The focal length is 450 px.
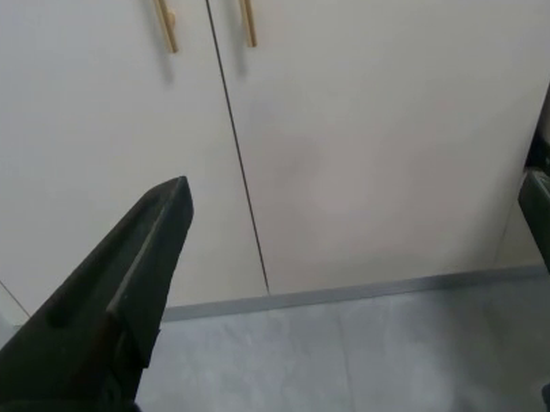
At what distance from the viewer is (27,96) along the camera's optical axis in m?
0.518

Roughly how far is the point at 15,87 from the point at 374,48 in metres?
0.393

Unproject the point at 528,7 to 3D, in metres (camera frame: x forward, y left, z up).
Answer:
(0.473, -0.287, 0.226)

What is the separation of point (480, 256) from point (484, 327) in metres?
0.164

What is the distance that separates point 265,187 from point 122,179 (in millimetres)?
185

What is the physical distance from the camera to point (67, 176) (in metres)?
0.592

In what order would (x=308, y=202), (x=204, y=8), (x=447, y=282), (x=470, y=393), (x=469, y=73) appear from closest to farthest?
(x=204, y=8)
(x=469, y=73)
(x=308, y=202)
(x=470, y=393)
(x=447, y=282)

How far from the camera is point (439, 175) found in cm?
62.9

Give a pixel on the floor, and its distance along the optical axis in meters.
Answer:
(341,354), 0.832 meters

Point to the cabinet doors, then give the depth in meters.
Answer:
[299,122], 0.561 meters

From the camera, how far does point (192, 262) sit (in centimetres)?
72.0

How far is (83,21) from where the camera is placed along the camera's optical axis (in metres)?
0.467

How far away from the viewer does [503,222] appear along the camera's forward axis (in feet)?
2.313

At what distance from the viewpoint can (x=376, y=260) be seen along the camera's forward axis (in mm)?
752

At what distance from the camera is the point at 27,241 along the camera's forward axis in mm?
660

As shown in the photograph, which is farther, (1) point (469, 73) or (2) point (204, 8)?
(1) point (469, 73)

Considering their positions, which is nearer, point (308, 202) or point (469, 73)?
point (469, 73)

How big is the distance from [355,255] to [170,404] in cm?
42.1

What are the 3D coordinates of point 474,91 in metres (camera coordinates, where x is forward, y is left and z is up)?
(0.541, -0.254, 0.147)
